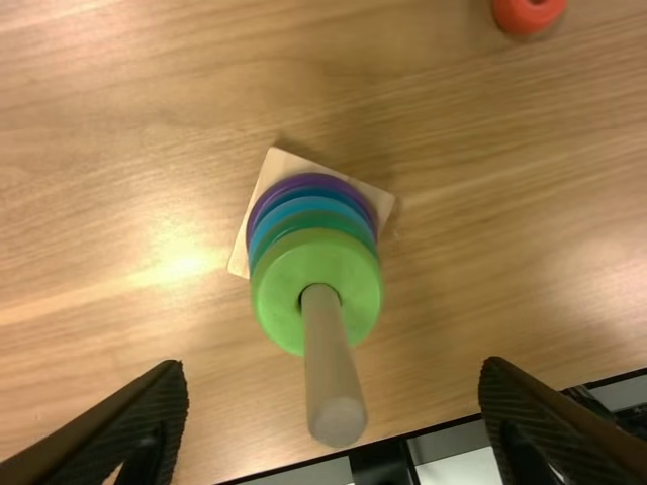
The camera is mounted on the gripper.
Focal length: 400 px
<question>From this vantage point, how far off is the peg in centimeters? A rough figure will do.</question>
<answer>Roughly 10 centimeters.</answer>
